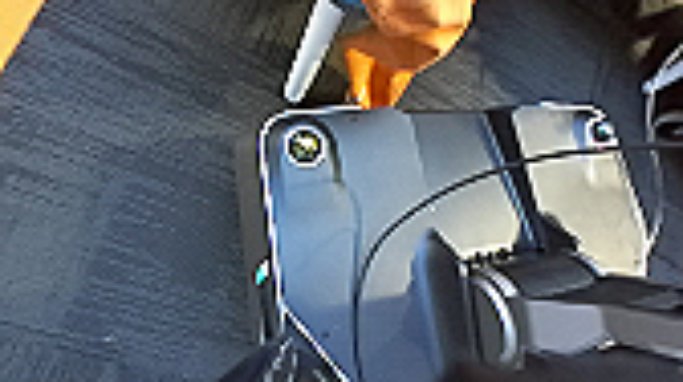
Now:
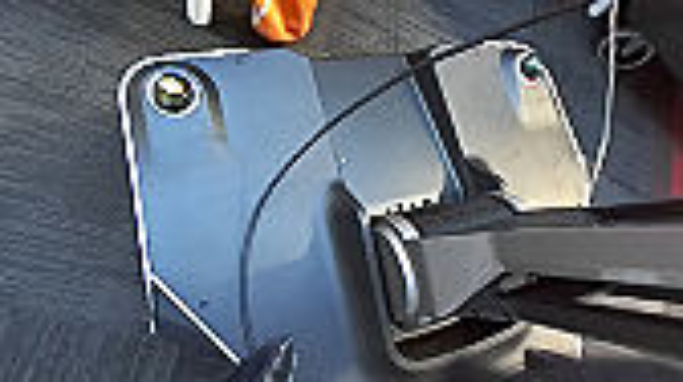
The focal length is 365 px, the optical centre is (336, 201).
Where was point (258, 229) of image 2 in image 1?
[369, 270]
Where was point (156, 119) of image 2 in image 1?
[288, 168]
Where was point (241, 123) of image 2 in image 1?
[357, 175]
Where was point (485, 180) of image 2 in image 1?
[559, 237]
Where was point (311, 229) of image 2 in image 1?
[409, 271]
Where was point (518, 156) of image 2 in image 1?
[586, 214]
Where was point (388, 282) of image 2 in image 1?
[481, 327]
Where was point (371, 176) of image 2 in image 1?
[457, 225]
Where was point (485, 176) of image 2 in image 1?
[559, 233]
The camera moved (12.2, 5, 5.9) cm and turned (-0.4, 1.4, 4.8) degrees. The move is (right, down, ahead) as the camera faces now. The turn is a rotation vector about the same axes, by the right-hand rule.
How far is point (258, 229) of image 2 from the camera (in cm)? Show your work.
Same point in image 1: (369, 270)
Lens distortion: small
Without the rotation = (369, 270) rotated by (0.4, -1.4, -4.8) degrees = (366, 265)
Disparity in x = 366 − 258 = 108 px
Pixels from centre = 366 − 336 = 30 px
Depth = (focal length × move right − pixels from centre × move ahead) / disparity = (365 × 12.2 − 30 × 5.9) / 108 = (4453 − 177) / 108 = 4276 / 108 = 39.6 cm
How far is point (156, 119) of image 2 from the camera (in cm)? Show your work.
Same point in image 1: (288, 168)
Lens distortion: small
Without the rotation = (288, 168) rotated by (0.4, -1.4, -4.8) degrees = (276, 170)
Disparity in x = 276 − 156 = 120 px
Pixels from centre = 276 − 336 = -60 px
Depth = (focal length × move right − pixels from centre × move ahead) / disparity = (365 × 12.2 − (-60) × 5.9) / 120 = (4453 − (-354)) / 120 = 4807 / 120 = 40.1 cm
